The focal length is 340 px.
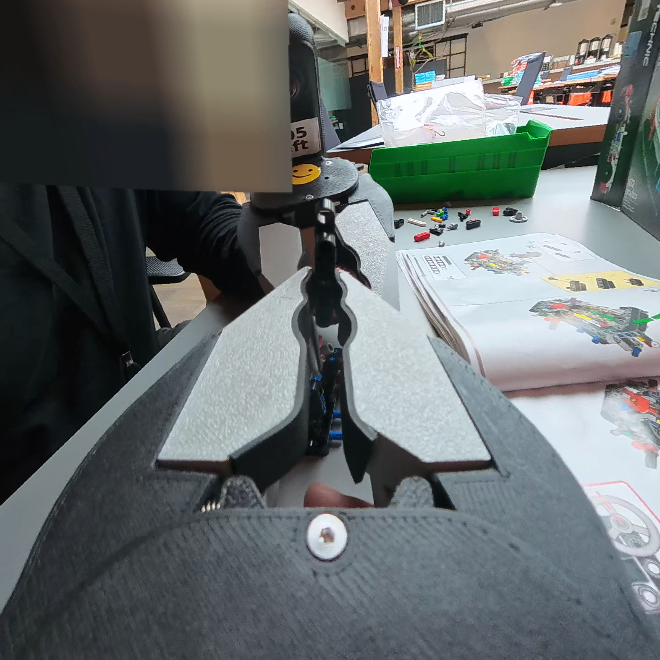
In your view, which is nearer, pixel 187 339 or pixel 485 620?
pixel 485 620

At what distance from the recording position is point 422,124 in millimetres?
639

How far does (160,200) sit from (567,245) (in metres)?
0.471

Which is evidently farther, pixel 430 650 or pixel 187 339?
pixel 187 339

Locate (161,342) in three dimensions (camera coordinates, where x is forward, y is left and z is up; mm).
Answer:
(507, 253, -13)

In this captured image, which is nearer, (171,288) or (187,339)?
(187,339)

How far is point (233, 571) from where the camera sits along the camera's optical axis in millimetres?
49

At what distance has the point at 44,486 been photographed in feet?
0.707

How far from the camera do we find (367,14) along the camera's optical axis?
4010 millimetres

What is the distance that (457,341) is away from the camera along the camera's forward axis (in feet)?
0.804

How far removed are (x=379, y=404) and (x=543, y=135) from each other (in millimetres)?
665

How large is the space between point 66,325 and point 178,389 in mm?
285

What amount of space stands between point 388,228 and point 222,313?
0.234 metres

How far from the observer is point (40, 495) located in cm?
21.1

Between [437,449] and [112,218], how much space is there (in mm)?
355

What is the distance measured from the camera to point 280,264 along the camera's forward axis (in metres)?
0.182

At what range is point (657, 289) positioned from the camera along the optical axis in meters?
0.269

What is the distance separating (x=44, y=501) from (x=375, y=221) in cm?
25.6

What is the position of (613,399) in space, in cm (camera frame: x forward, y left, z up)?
(20.8, -16.8, -3.9)

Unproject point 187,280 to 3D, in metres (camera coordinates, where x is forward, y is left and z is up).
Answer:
(2.244, 0.966, 0.357)

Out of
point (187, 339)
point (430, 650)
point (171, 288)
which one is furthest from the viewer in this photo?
point (171, 288)

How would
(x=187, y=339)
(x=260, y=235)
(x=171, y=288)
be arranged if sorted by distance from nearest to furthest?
(x=260, y=235)
(x=187, y=339)
(x=171, y=288)

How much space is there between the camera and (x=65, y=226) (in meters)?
0.271
